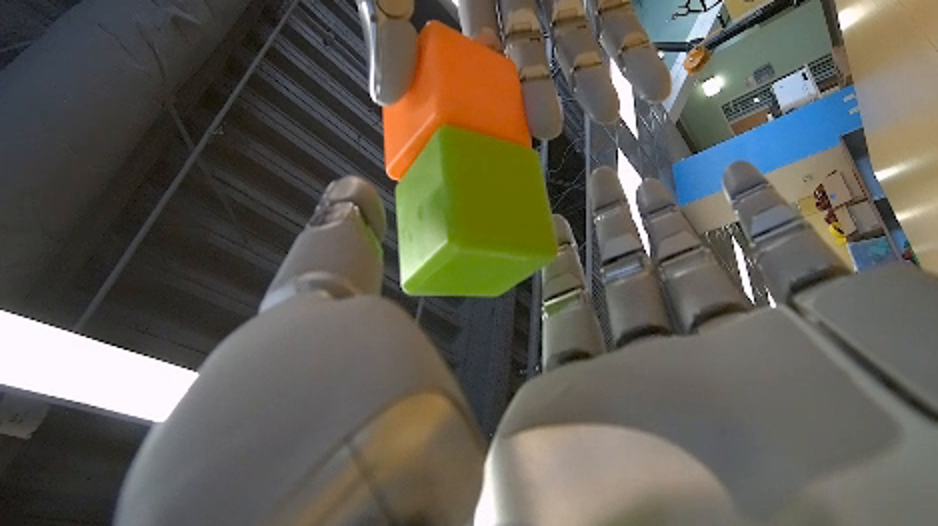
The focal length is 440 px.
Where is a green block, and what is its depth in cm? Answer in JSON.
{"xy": [473, 209], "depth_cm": 15.2}
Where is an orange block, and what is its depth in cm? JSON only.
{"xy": [465, 91], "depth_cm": 16.7}
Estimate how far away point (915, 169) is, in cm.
74.7
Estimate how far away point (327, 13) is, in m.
3.23
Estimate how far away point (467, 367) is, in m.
3.04
